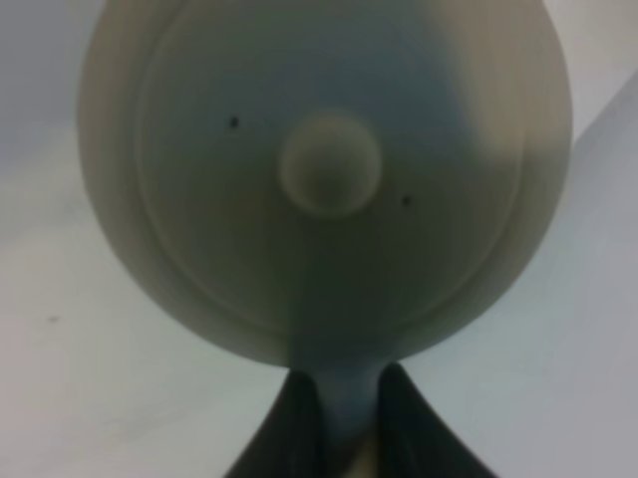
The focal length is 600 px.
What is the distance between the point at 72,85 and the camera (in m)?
0.169

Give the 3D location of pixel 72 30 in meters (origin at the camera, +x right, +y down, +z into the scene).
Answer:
(-0.063, -0.055, 0.156)

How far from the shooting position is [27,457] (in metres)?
0.338

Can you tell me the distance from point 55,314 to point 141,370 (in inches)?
3.65

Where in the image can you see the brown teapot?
[329,168]

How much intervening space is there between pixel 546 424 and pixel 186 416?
30.5 cm

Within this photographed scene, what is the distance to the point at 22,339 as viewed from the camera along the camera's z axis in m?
0.248

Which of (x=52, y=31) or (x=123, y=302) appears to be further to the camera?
(x=123, y=302)

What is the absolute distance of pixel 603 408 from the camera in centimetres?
53.1

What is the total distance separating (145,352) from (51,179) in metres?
0.147

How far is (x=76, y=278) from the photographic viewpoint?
0.236m

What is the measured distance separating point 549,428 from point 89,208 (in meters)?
0.453

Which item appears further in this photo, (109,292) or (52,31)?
(109,292)

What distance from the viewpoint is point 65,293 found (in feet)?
0.787

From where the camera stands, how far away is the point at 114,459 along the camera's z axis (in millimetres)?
415

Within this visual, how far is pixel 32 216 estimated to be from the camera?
19.8 centimetres

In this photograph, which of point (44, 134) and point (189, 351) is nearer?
point (44, 134)

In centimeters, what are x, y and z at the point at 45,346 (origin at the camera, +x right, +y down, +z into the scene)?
(-11.7, 4.4, 26.1)
